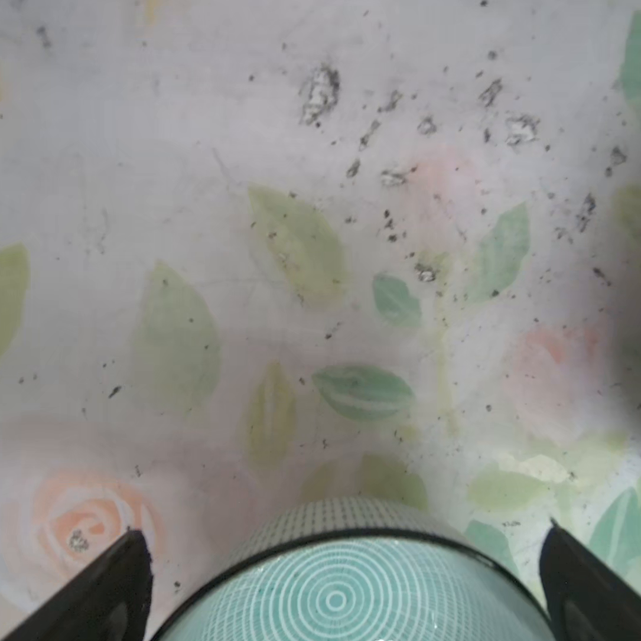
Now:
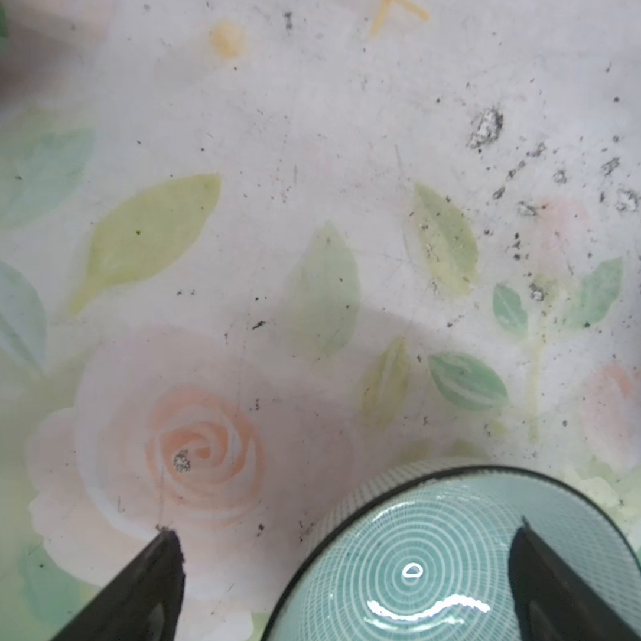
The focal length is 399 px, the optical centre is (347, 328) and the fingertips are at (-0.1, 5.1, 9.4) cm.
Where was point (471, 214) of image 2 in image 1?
[324, 204]
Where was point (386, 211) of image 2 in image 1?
[222, 229]
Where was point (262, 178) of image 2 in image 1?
[70, 234]
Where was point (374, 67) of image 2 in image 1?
[163, 60]
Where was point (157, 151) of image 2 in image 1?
out of view
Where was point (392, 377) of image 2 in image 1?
[276, 408]
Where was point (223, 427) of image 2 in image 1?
[109, 500]
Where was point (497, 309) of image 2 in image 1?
[381, 305]
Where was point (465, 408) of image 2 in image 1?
[366, 420]
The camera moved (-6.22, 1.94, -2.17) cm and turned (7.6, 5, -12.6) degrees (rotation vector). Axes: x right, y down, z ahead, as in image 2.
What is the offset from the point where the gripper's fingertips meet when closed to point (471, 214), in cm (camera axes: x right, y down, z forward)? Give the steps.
Same point in image 1: (324, 204)
Lens distortion: small
Corrected for the turn = (324, 204) rotated by (-7.6, -5, 12.6) degrees = (312, 253)
Disparity in x = 312 - 471 = -159 px
Pixels from centre = 312 - 347 = -35 px
Depth = (focal length * move right - pixels from centre * move ahead) / disparity = (399 * (-6.22) - (-35) * (-2.17)) / (-159) = (-2481.78 - 75.95) / (-159) = -2557.73 / (-159) = 16.1 cm
Right of the camera ≈ 5.0 cm
Down from the camera ≈ -4.3 cm
Offset = (right, down, depth) - fingertips = (5.0, -4.3, 16.1) - (-0.1, 5.1, 9.4) = (5.1, -9.4, 6.7) cm
Is that point where the fingertips would close? no
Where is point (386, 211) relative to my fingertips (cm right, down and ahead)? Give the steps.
Same point in image 1: (222, 229)
Lens distortion: small
Corrected for the turn = (222, 229) rotated by (-7.6, -5, 12.6) degrees = (206, 253)
Disparity in x = 206 - 386 = -180 px
Pixels from centre = 206 - 347 = -141 px
Depth = (focal length * move right - pixels from centre * move ahead) / disparity = (399 * (-6.22) - (-141) * (-2.17)) / (-180) = (-2481.78 - 305.97) / (-180) = -2787.75 / (-180) = 15.5 cm
Right of the camera ≈ 1.5 cm
Down from the camera ≈ -4.3 cm
Offset = (right, down, depth) - fingertips = (1.5, -4.3, 15.5) - (-0.1, 5.1, 9.4) = (1.6, -9.4, 6.1) cm
Is that point where the fingertips would close? no
